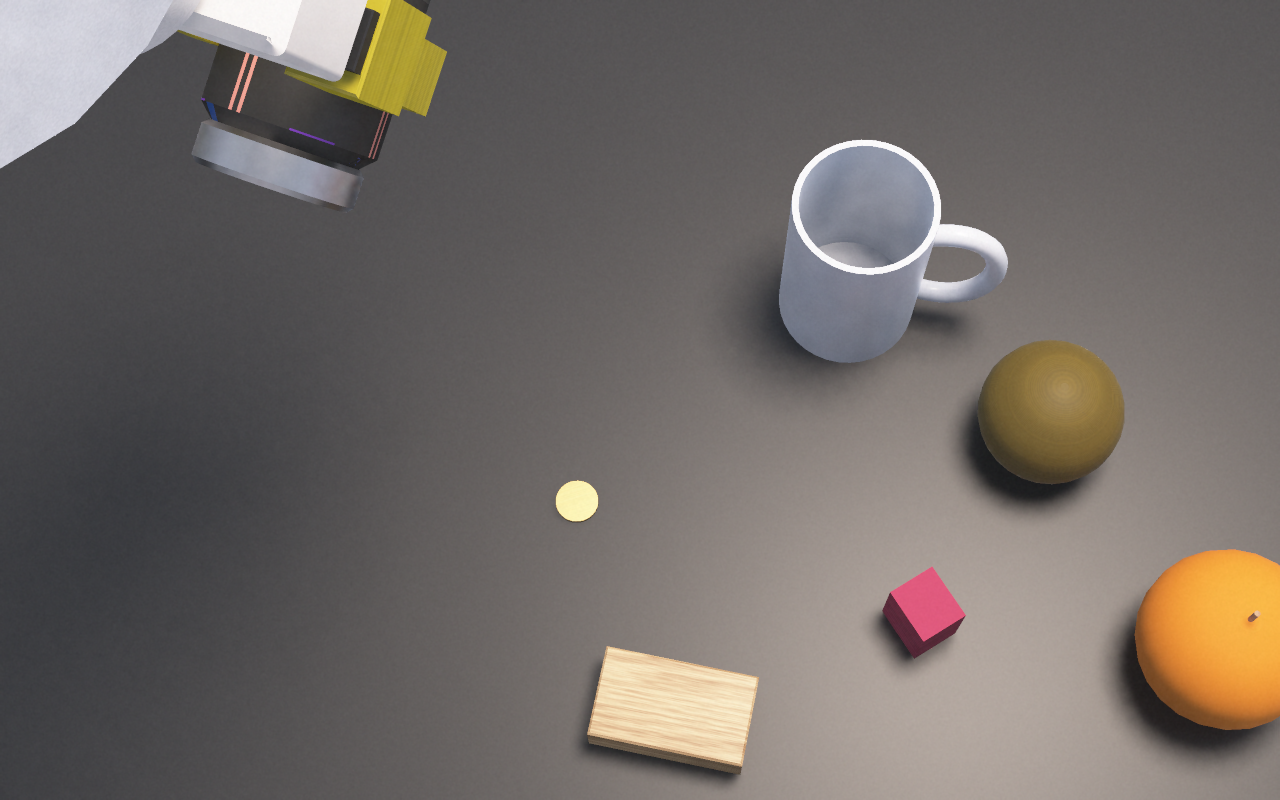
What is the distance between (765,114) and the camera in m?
0.98

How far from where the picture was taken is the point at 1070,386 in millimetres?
858

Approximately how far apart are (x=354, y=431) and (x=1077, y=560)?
34.9 centimetres

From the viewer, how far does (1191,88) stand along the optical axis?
984 millimetres

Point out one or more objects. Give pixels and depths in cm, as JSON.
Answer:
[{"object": "block", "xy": [923, 612], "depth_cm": 85.6}, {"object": "mug", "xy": [869, 229], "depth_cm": 93.4}]

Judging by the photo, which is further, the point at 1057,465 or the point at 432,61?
the point at 1057,465

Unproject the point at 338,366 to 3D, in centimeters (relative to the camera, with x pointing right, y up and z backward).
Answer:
(-14.7, 1.6, -93.8)

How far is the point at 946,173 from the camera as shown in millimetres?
969

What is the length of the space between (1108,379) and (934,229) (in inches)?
4.28

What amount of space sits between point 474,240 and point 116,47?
55.5cm

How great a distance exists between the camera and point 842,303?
34.20 inches

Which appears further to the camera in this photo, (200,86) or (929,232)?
(200,86)

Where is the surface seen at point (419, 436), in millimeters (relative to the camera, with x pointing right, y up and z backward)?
(-106, -18, -925)

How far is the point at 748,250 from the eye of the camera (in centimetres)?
95.6

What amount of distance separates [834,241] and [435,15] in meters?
0.24

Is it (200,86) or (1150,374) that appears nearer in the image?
(1150,374)

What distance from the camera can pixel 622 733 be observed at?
2.789 feet

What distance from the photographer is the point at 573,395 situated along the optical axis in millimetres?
931
